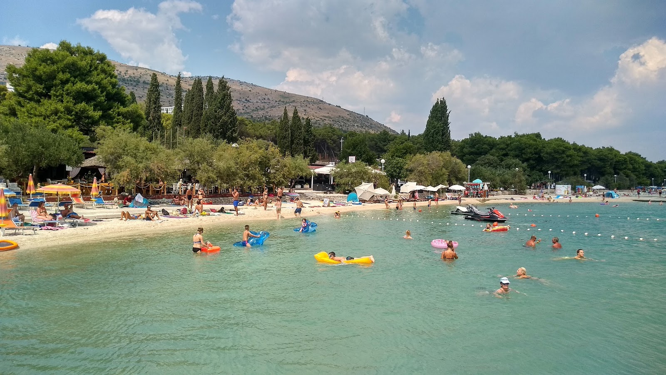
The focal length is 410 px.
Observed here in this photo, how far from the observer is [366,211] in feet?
117

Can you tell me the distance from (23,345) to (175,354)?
10.6ft

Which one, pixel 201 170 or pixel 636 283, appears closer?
pixel 636 283

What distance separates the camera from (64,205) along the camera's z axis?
69.6ft

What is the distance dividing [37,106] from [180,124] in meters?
18.0

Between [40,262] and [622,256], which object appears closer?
[40,262]

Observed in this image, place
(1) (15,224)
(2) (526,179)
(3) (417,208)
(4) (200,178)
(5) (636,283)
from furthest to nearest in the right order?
(2) (526,179), (3) (417,208), (4) (200,178), (1) (15,224), (5) (636,283)

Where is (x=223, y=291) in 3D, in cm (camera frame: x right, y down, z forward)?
(-327, 312, 1216)

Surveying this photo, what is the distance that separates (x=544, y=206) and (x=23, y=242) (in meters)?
50.5

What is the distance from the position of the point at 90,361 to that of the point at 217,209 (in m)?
20.8

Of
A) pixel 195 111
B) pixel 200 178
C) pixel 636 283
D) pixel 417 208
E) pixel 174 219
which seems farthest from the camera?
pixel 195 111

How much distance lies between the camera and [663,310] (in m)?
11.6

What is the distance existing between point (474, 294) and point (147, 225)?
56.9ft

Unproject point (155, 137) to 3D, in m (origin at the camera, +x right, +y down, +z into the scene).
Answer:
(-20.84, -5.85, 47.78)

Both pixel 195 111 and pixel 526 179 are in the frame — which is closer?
pixel 195 111

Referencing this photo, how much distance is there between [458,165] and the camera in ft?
186

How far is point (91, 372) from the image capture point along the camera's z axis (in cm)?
748

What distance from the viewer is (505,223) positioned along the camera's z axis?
3002cm

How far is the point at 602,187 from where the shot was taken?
6994 centimetres

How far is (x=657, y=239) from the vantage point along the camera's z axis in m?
24.5

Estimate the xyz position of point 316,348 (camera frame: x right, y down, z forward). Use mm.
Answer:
(-361, 3432, 8688)

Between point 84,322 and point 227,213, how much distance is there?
18.1 meters

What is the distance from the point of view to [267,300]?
1155 cm
